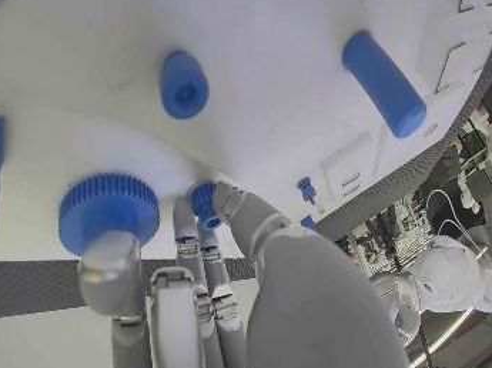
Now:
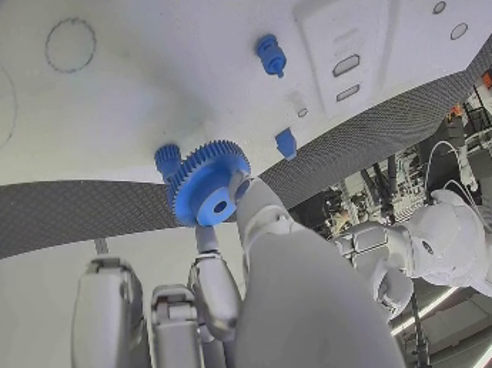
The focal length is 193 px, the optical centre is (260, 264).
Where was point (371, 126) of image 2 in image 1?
[370, 195]
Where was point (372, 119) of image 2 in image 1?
[371, 191]
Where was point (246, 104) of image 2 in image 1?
[285, 210]
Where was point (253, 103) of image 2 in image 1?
[289, 209]
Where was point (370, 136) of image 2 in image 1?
[370, 201]
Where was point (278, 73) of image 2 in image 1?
[311, 203]
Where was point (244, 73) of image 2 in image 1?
[288, 196]
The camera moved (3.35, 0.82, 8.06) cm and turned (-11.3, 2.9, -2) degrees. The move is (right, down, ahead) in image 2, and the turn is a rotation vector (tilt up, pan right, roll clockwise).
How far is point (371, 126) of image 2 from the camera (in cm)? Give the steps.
In image 1: (370, 195)
Lens distortion: too large to triangulate
Depth ≈ 25.9 cm
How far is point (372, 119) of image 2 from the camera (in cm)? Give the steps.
In image 1: (371, 191)
Lens distortion: too large to triangulate
Depth ≈ 23.6 cm
